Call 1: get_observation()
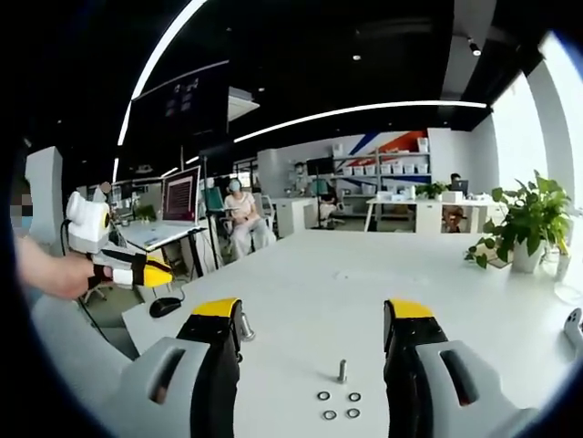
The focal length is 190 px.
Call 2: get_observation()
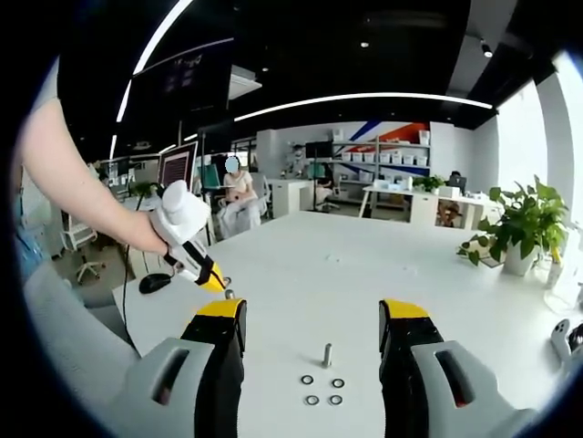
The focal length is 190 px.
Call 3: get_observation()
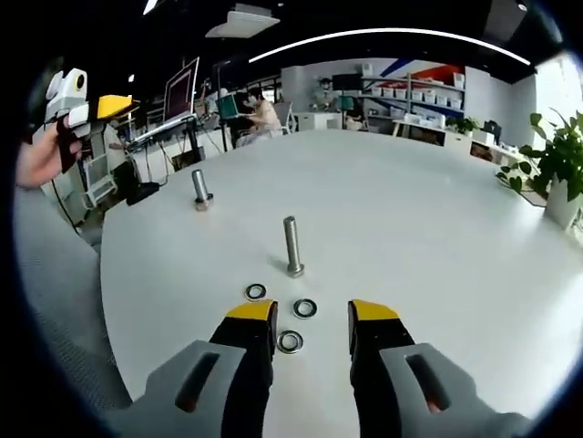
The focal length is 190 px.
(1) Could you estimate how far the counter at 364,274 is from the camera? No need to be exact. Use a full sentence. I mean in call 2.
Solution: The z-distance from the camera to the counter at 364,274 is 529 mm.
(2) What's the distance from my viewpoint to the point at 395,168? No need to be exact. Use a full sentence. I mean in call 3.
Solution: The camera sees the point at 395,168 at a depth of 420 mm.
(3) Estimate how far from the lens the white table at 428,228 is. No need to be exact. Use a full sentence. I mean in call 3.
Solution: Seen from the camera, the white table at 428,228 lies at a depth of 215 mm.
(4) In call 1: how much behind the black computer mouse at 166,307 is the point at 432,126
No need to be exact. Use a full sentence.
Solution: The point at 432,126 is farther from the camera than the black computer mouse at 166,307 by 4273 mm.
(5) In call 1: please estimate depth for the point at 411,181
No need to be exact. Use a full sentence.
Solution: The z-distance from the camera to the point at 411,181 is 5327 mm.
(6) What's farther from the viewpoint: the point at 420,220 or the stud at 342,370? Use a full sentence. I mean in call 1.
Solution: Of the point at 420,220 and the stud at 342,370, the one sitting further away is the point at 420,220.
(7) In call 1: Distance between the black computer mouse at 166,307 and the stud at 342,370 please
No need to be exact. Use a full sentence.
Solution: The black computer mouse at 166,307 and the stud at 342,370 sit about 469 mm from each other.
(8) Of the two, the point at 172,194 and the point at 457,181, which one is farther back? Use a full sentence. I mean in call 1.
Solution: Of the point at 172,194 and the point at 457,181, the more distant from the viewpoint is the point at 457,181.
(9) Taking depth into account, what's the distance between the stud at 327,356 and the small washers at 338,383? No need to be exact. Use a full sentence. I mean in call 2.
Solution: Measured in 3D, the distance from the stud at 327,356 to the small washers at 338,383 is 52 mm.
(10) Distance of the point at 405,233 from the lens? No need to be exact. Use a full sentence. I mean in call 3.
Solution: The point at 405,233 sits 211 mm from the camera.
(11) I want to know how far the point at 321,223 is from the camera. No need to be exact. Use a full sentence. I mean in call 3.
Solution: The point at 321,223 lies at roughly 238 mm from the camera.
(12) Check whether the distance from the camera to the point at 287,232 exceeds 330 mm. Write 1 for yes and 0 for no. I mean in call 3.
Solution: 0
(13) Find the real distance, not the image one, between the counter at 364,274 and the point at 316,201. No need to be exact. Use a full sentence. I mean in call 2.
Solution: The distance separating the counter at 364,274 and the point at 316,201 is roughly 4467 mm.
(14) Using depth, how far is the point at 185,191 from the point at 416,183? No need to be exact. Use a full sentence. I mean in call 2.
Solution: Between the point at 185,191 and the point at 416,183, the distance is 4199 mm.
